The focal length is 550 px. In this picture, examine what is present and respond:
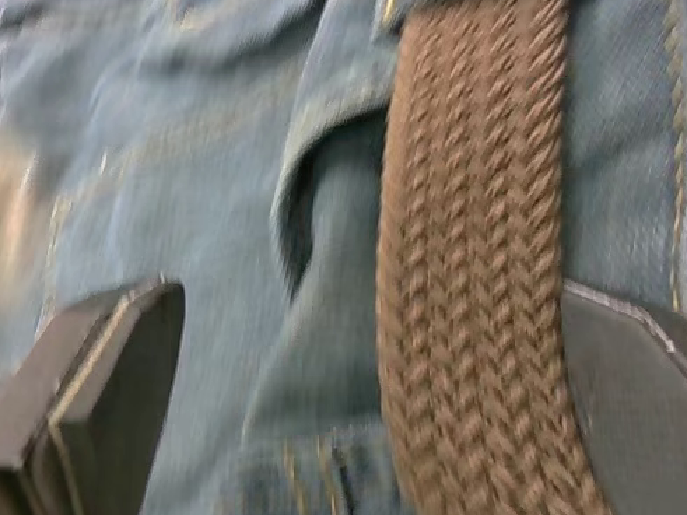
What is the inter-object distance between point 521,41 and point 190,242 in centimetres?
11.6

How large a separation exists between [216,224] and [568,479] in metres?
0.127

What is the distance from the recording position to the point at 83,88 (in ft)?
0.846

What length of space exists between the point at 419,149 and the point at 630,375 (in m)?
0.056

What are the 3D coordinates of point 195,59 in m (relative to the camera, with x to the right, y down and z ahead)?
(-0.055, -0.073, 0.202)

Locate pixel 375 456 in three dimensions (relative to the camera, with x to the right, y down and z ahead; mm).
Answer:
(6, 36, 99)

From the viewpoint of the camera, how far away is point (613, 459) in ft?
0.230

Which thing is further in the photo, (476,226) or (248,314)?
(248,314)

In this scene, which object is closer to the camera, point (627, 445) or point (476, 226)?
point (627, 445)

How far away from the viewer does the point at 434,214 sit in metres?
0.101

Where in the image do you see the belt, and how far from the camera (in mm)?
[477, 294], 93 mm

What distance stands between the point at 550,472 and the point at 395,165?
6.0cm

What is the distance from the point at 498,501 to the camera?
0.077m

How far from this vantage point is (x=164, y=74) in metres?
0.217

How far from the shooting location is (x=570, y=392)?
0.258 feet

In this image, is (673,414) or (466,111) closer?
(673,414)

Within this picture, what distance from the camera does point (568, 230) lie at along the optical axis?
0.317 ft

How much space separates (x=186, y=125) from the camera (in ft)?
0.647
